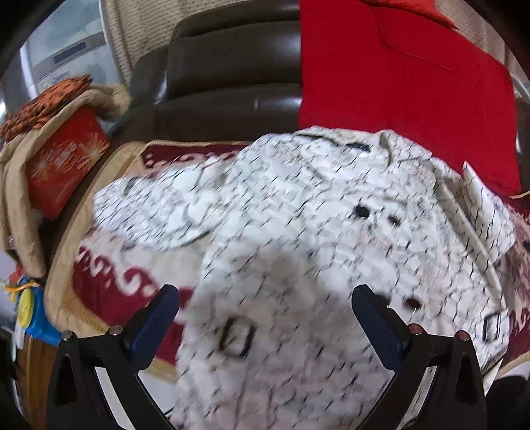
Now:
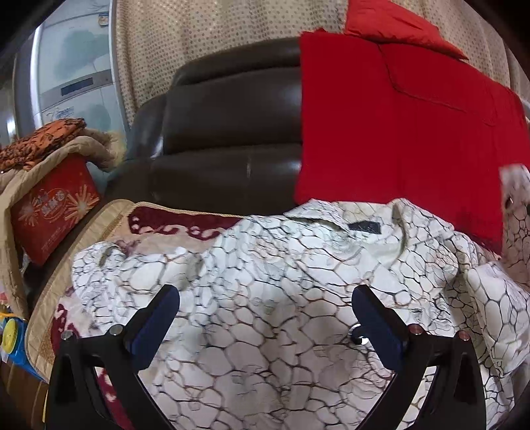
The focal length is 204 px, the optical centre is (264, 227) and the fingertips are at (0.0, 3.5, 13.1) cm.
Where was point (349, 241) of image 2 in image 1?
[346, 153]
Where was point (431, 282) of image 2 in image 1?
[414, 189]
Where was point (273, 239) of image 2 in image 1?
[287, 149]
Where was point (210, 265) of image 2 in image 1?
[235, 173]
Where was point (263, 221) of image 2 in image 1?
[277, 136]
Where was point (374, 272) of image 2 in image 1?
[368, 173]
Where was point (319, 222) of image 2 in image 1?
[321, 138]
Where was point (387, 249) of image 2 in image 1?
[376, 163]
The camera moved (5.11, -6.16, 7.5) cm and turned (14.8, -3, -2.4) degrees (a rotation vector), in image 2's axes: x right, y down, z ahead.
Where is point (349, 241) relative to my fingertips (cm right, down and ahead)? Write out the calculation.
Same point in image 1: (346, 153)
Lens distortion: too large to triangulate
Depth by eye ≈ 27.5 cm
Right of the camera ≈ 12.3 cm
Down from the camera ≈ 2.0 cm
Offset = (right, down, depth) − fingertips = (12.3, 2.0, 27.5) − (0.0, 3.5, 13.1) = (12.3, -1.5, 14.4) cm
Between the fingers? no
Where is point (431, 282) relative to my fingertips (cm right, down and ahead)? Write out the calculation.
Same point in image 1: (414, 189)
Lens distortion: too large to triangulate
Depth by eye ≈ 21.3 cm
Right of the camera ≈ 24.1 cm
Down from the camera ≈ 7.9 cm
Offset = (right, down, depth) − fingertips = (24.1, 7.9, 21.3) − (0.0, 3.5, 13.1) = (24.1, 4.4, 8.2) cm
Between the fingers? no
